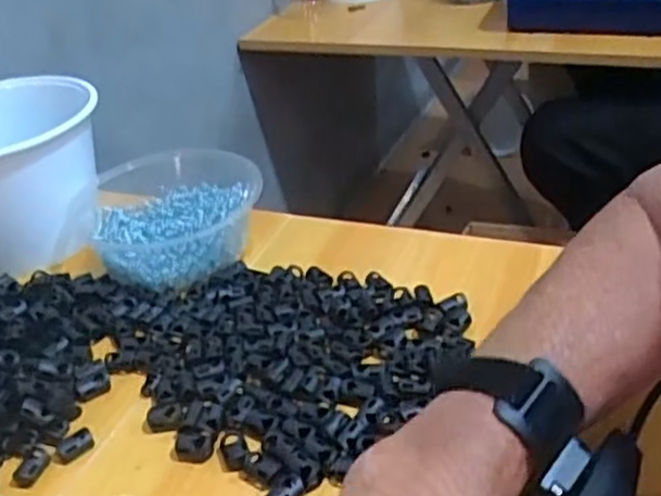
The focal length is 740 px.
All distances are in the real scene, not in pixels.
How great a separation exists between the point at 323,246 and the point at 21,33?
0.418m

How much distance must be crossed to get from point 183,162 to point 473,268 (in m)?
0.252

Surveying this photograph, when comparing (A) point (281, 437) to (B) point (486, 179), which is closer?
(A) point (281, 437)

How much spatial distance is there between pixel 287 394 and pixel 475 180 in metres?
1.216

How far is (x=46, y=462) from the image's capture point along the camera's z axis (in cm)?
41.3

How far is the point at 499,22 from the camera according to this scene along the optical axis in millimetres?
1030

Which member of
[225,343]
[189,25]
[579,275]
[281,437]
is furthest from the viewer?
[189,25]

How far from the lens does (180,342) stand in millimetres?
484

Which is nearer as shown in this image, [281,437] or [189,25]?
[281,437]

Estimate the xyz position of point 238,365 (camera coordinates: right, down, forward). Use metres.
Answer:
(-0.057, 0.071, 0.460)

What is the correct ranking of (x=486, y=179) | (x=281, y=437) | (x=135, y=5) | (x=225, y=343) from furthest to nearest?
(x=486, y=179) > (x=135, y=5) > (x=225, y=343) > (x=281, y=437)

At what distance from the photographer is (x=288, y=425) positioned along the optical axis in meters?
0.414

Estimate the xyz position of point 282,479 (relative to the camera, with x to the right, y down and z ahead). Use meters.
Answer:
(-0.024, 0.117, 0.386)

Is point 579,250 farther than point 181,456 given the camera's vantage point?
No

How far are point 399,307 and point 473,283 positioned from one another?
6.0 cm

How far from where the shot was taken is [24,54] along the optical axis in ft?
2.448

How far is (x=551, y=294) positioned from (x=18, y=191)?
39.7cm

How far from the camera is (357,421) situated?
0.408m

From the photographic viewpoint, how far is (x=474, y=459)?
28.7 cm

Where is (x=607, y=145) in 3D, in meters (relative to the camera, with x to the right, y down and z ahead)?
(0.354, -0.131, 0.940)

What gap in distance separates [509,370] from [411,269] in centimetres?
21.6

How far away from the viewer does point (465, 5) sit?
1.083 m

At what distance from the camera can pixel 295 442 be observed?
1.316ft
